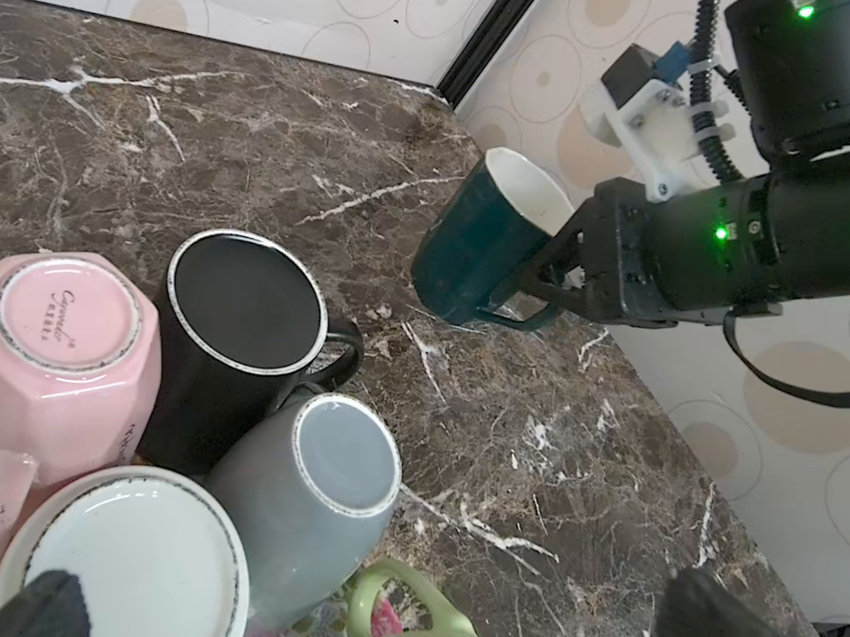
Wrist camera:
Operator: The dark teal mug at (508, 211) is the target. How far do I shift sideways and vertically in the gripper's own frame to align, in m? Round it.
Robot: The in-plane displacement from the gripper axis to the dark teal mug at (508, 211) amounts to 0.09 m right and 0.05 m down.
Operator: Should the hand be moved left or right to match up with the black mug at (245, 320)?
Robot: Confirmed: left.
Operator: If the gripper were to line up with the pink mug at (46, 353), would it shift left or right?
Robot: Left, I think.
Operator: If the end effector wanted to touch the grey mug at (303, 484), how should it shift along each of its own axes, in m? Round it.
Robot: In the end effector's own frame, reaching the grey mug at (303, 484) takes a move of 0.02 m left, 0.08 m down and 0.11 m forward.
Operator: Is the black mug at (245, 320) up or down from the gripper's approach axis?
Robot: To aim directly at the black mug at (245, 320), the end effector must shift, in its own frame, down.
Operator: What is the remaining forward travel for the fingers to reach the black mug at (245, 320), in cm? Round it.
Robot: About 17 cm, forward only.
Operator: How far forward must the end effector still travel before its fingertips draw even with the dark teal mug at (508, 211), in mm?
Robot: Close to 286 mm.
